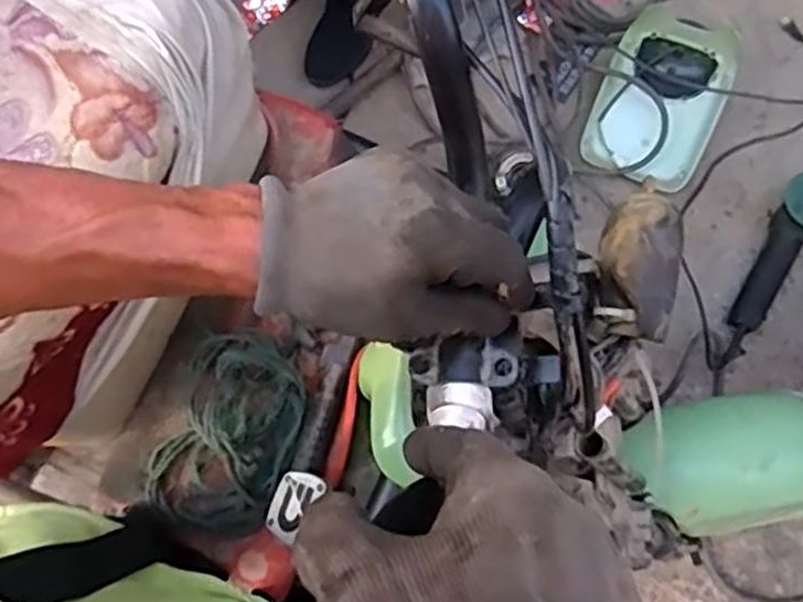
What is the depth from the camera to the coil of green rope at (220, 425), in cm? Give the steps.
Edge pixels: (274, 337), (190, 531)
Real size across the view ≈ 26.8 cm
Size in the image = √((274 - 190)² + (531 - 337)²) = 211 px
Focal length ≈ 780 px
Distance = focal length × real size / size in the image = 780 × 26.8 / 211 = 99.1 cm
